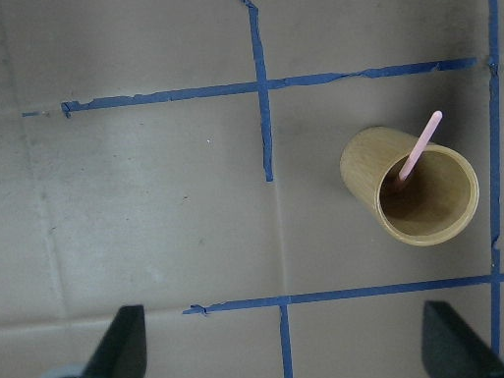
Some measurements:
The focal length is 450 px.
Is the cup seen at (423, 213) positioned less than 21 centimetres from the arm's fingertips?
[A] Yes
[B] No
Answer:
B
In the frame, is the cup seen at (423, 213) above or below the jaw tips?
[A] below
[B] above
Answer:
B
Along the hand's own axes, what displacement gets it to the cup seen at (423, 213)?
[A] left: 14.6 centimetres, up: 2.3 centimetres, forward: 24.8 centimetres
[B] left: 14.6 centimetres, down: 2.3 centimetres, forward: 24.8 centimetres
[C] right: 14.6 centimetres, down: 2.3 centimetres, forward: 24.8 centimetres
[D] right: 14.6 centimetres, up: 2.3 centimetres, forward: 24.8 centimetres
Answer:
C
